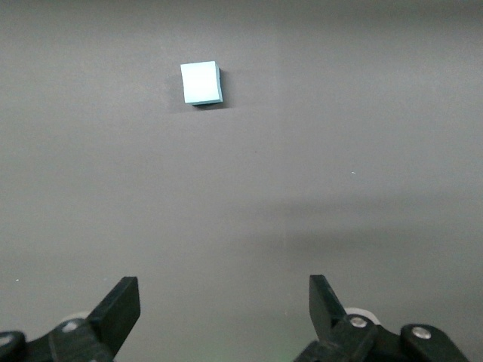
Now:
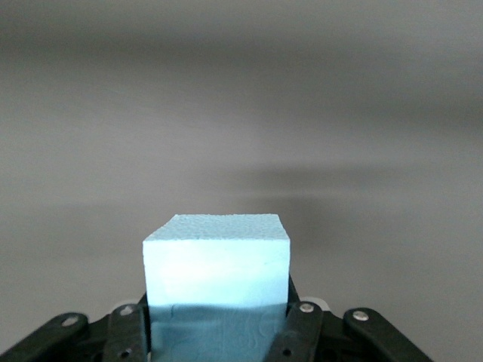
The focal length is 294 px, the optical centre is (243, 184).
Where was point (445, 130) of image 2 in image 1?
[414, 24]
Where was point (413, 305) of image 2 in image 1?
[400, 158]
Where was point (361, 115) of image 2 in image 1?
[353, 18]
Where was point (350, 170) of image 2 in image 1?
[347, 58]
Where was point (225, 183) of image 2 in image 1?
[261, 73]
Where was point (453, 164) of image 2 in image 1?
[421, 49]
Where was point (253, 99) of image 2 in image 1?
[277, 12]
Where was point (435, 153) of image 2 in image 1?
[407, 42]
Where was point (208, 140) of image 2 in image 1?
[248, 43]
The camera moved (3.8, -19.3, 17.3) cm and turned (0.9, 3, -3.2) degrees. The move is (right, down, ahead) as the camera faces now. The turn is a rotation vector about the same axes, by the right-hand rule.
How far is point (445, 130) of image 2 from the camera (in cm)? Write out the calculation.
In image 1: (414, 24)
Lens distortion: small
Without the rotation = (414, 24) rotated by (-0.9, -3, 3.2) degrees = (401, 43)
Shift in y = 43 - 130 = -87 px
Pixels from centre = 43 - 184 = -141 px
Depth = (focal length * move down - pixels from centre * move ahead) / shift = (294 * (-19.3) - (-141) * 17.3) / (-87) = (-5674.2 - (-2439.3)) / (-87) = -3234.9 / (-87) = 37.2 cm
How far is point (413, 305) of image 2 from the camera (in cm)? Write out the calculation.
In image 1: (400, 158)
Lens distortion: small
Without the rotation = (400, 158) rotated by (-0.9, -3, 3.2) degrees = (382, 171)
Shift in y = 171 - 305 = -134 px
Pixels from centre = 171 - 184 = -13 px
Depth = (focal length * move down - pixels from centre * move ahead) / shift = (294 * (-19.3) - (-13) * 17.3) / (-134) = (-5674.2 - (-224.9)) / (-134) = -5449.3 / (-134) = 40.7 cm
